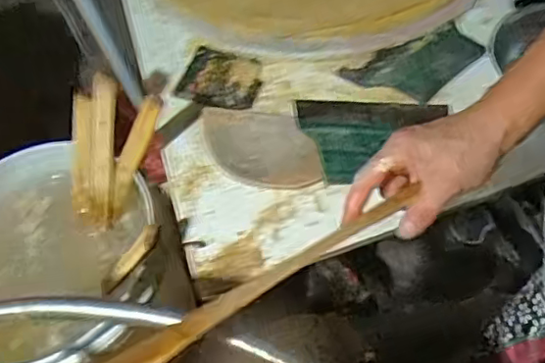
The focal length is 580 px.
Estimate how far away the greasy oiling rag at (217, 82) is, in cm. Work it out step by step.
Opposite edges: (183, 72), (260, 89)
Real size ~ 11.2 cm
Apparent size = sqrt((260 - 183)**2 + (89 - 72)**2) = 79 px
Depth = focal length * real size / apparent size = 580 * 11.2 / 79 = 82.2 cm
